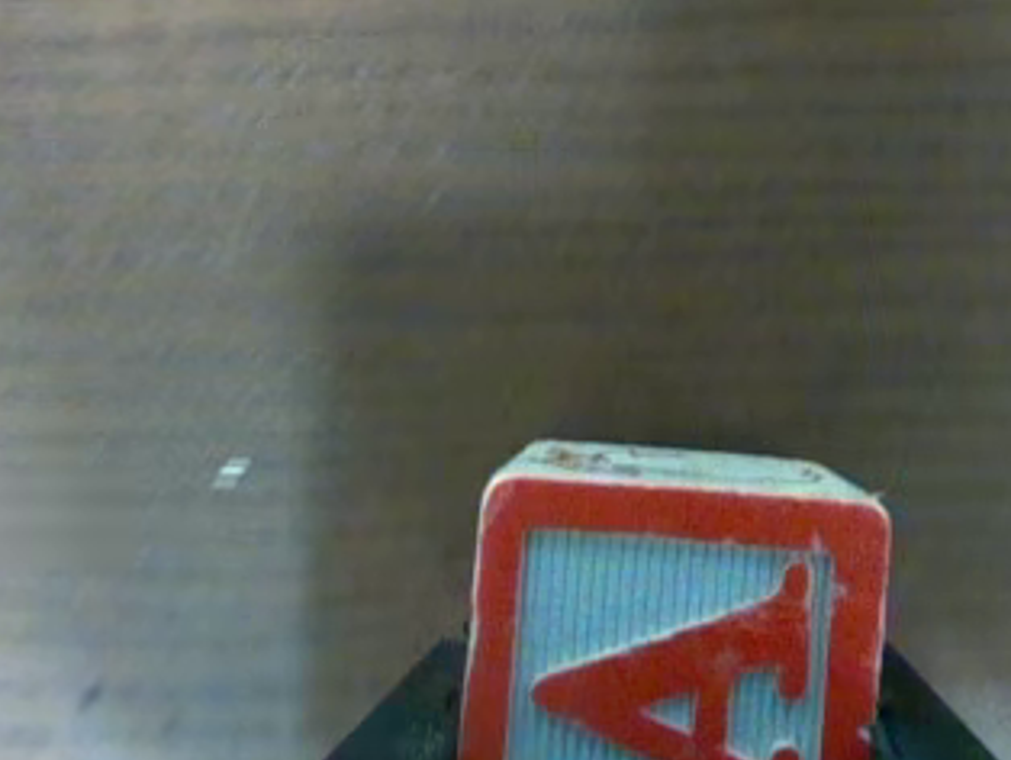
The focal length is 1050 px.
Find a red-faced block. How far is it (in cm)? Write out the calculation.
Location: (684, 568)
Endpoints: (472, 658), (874, 689)
Apparent span = sqrt((874 - 472)**2 + (689 - 658)**2) = 403 px
Real span ~ 2.9 cm
Distance from the camera = focal length * real span / apparent span = 1050 * 2.9 / 403 = 7.6 cm
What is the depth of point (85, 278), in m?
0.11
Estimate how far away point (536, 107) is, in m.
0.11
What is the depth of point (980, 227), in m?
0.11
